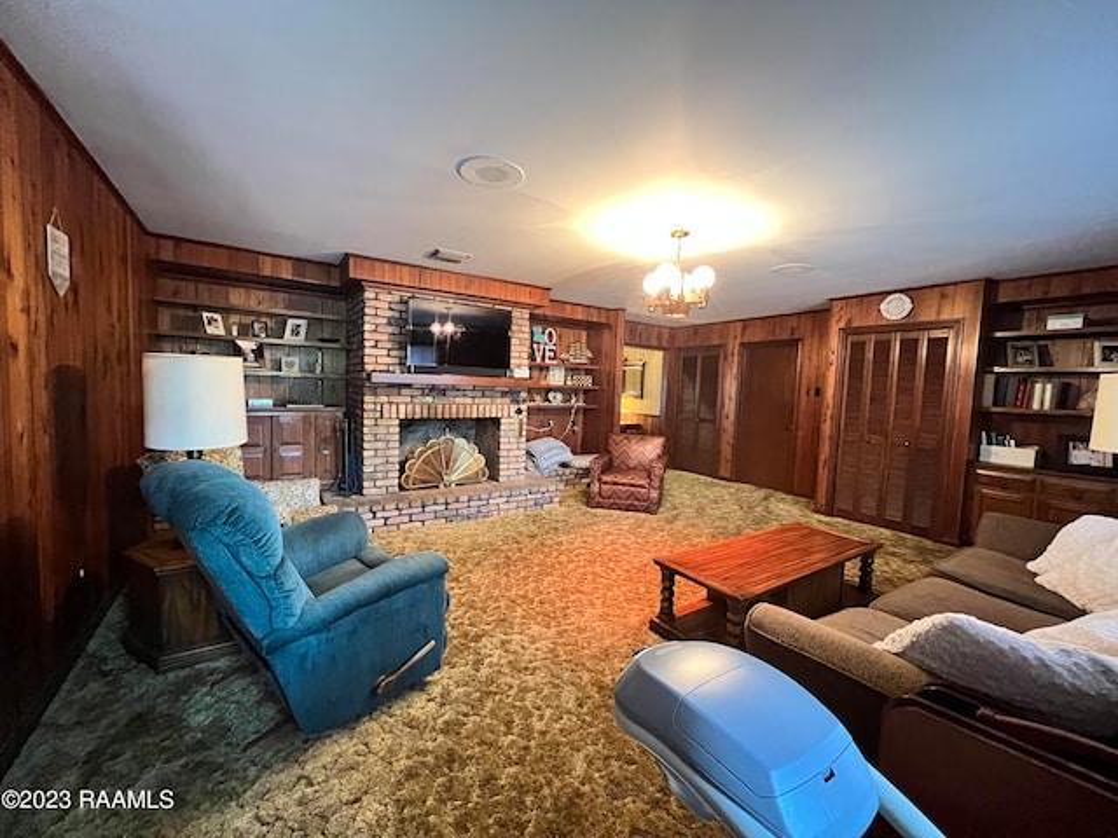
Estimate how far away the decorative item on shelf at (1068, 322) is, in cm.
388.5
